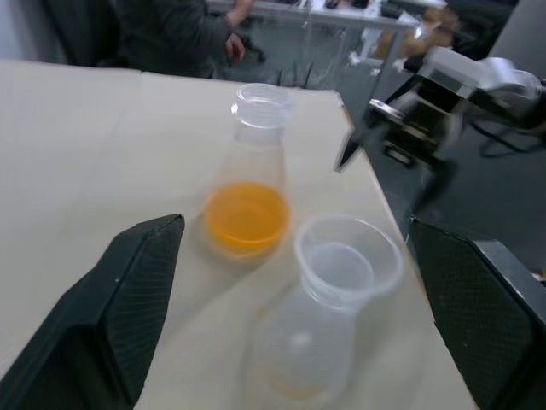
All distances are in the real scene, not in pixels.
- d(point <243, 19>, point <241, 391>): 100.9 centimeters
- measured distance point <151, 336> to point <432, 164>: 28.2 centimeters
- nearer to lens (point <223, 237> / point <241, 391>): point <241, 391>
- point <432, 164> depth estimate: 29.3 centimeters
- more remote of point <116, 129> and point <151, 336>: point <116, 129>
- further back: point <243, 19> or point <225, 291>: point <243, 19>
